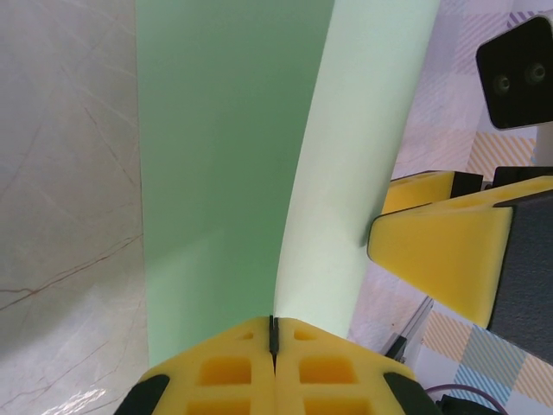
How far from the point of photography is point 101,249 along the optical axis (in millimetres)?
90

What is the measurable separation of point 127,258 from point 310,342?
57 mm

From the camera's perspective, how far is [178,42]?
0.090 meters

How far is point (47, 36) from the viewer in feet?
0.221

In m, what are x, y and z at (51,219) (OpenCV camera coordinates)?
(-0.051, 0.002, 0.078)

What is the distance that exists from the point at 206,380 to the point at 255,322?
2.0cm

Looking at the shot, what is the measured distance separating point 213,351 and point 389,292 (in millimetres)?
325

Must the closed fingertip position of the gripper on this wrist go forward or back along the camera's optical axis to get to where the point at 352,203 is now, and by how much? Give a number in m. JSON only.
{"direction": "forward", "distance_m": 0.018}

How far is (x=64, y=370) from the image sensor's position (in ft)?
0.298

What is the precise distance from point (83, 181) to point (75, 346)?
0.046 m

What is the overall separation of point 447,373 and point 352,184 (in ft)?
2.383

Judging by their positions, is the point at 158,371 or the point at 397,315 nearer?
the point at 158,371

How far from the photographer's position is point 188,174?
104 mm

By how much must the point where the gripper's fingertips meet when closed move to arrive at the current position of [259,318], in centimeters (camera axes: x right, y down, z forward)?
(-0.4, -0.7, -0.5)

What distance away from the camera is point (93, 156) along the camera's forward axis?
81 mm

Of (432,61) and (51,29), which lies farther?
(432,61)

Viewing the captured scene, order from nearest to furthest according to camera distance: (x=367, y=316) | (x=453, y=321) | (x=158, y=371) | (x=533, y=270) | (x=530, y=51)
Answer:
(x=158, y=371)
(x=533, y=270)
(x=530, y=51)
(x=367, y=316)
(x=453, y=321)

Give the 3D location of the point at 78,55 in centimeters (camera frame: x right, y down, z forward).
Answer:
(-4.2, -3.3, 7.3)

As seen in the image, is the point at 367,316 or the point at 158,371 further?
the point at 367,316

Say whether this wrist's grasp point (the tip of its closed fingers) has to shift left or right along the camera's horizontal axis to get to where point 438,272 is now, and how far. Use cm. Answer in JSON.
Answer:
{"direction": "right", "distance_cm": 4.9}

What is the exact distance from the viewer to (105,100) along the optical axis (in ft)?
0.262

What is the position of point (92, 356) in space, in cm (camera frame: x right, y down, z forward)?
(-5.2, 4.3, 9.7)

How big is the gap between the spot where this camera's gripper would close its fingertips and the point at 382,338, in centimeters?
34.9

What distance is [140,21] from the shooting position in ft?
0.265

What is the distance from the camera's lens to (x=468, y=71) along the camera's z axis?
0.364 metres

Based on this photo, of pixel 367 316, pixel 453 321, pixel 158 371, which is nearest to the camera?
pixel 158 371

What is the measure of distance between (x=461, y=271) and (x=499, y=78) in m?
0.110
